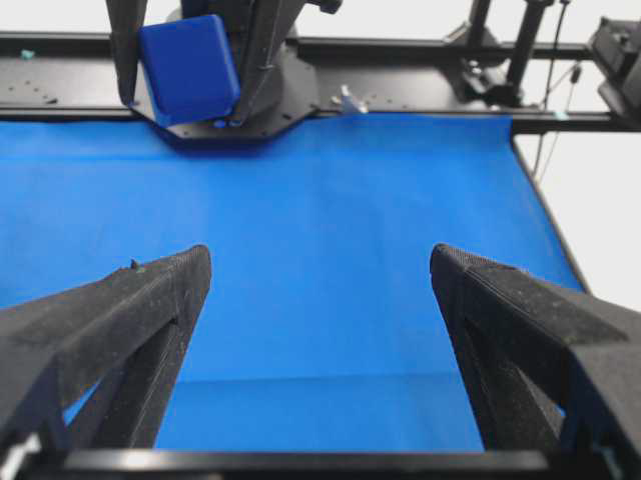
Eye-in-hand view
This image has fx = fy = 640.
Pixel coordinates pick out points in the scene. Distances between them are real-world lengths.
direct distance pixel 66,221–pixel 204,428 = 24.9 centimeters.
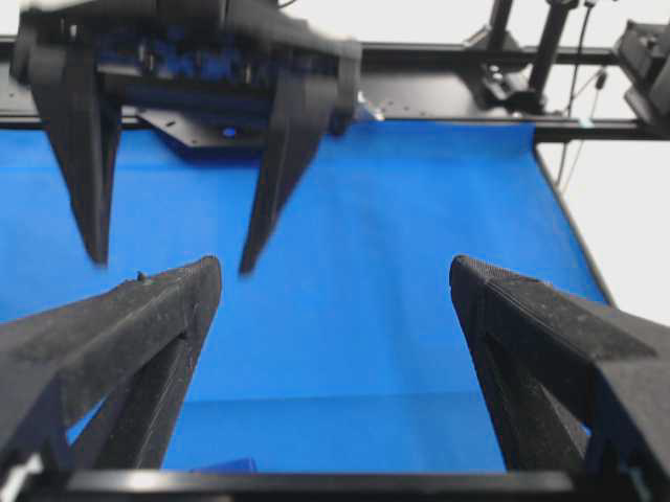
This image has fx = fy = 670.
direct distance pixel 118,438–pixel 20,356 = 3.8 centimeters.
